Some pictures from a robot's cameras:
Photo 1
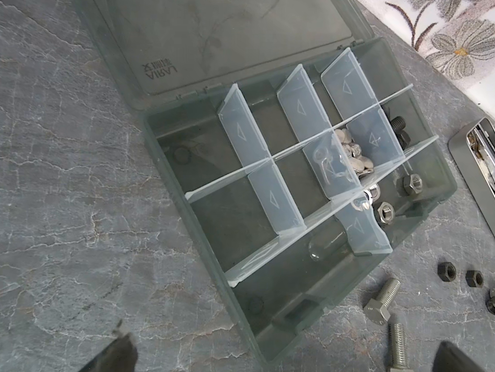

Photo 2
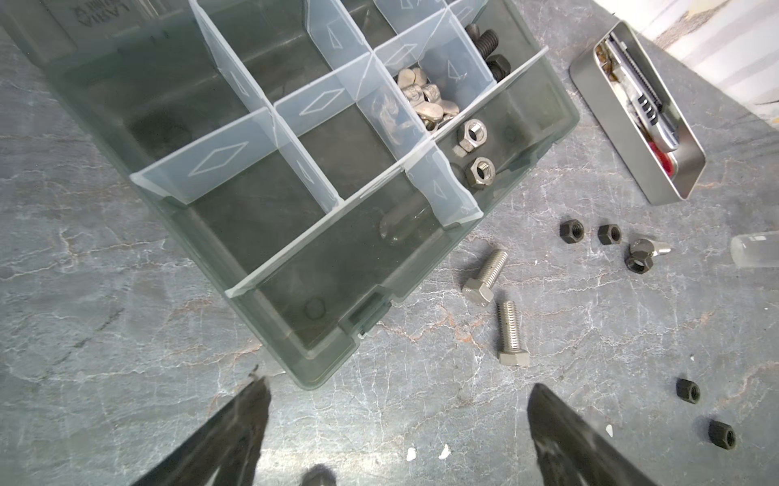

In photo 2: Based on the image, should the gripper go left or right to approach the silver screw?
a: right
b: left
a
